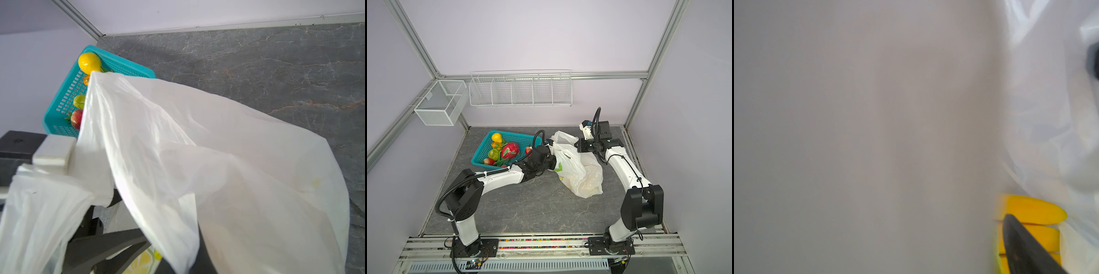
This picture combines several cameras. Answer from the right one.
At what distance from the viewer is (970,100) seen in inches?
8.72

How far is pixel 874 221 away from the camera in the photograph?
0.684 feet

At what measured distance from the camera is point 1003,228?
0.092 m

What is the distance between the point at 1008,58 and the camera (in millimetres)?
209

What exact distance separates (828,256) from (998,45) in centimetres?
30.0

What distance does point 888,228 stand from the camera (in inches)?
8.23

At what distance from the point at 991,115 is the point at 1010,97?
32 millimetres

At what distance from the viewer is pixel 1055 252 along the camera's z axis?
178 millimetres

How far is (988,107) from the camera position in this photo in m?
0.215

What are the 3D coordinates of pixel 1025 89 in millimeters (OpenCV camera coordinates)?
(141, -58, 206)

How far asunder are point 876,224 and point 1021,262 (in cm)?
16.6

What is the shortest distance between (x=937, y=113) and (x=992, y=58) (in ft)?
0.330

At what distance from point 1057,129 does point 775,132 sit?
0.334 meters

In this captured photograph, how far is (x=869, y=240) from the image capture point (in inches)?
3.56

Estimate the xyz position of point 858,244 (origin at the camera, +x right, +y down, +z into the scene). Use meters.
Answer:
(-0.024, 0.042, 0.079)

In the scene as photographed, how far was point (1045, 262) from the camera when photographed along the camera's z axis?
60 mm

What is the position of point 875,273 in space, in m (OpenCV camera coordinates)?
(-0.041, 0.131, 0.192)
